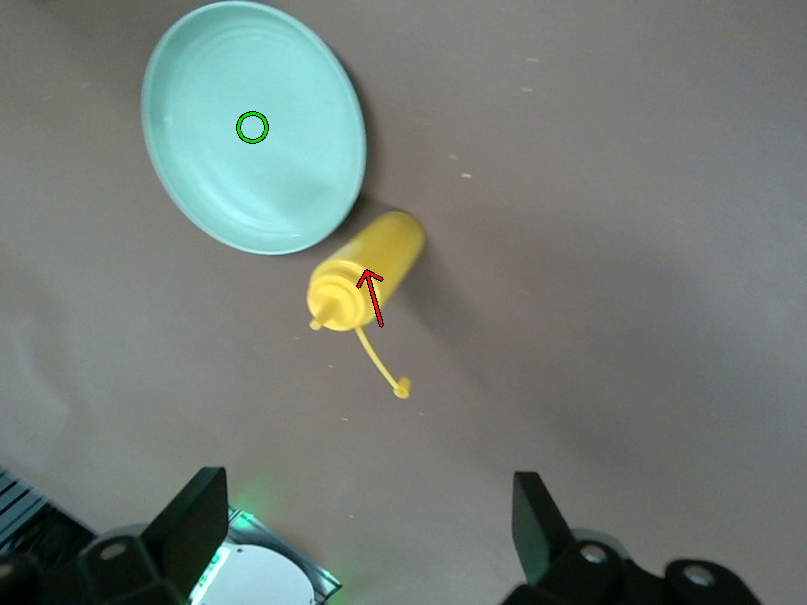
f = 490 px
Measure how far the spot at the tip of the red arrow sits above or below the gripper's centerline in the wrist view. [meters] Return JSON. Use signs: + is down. {"down_m": -0.063}
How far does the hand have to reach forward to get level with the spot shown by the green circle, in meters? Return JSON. {"result_m": 0.280}
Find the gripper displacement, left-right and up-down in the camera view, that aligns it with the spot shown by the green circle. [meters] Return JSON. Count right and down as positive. {"right_m": -0.119, "down_m": -0.181}
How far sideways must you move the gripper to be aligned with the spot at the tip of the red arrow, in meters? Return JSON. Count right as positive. {"right_m": -0.013}
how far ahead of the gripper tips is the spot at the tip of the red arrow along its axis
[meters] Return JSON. {"result_m": 0.152}
